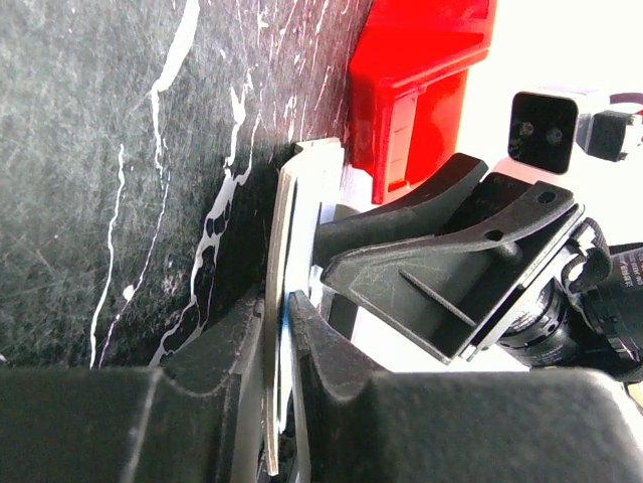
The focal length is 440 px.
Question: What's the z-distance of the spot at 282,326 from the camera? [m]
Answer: 0.144

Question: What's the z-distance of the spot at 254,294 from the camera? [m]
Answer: 0.131

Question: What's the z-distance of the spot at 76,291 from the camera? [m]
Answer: 0.076

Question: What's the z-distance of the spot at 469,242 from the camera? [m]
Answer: 0.206

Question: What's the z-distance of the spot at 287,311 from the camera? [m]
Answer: 0.135

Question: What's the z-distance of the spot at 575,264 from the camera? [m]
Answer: 0.241

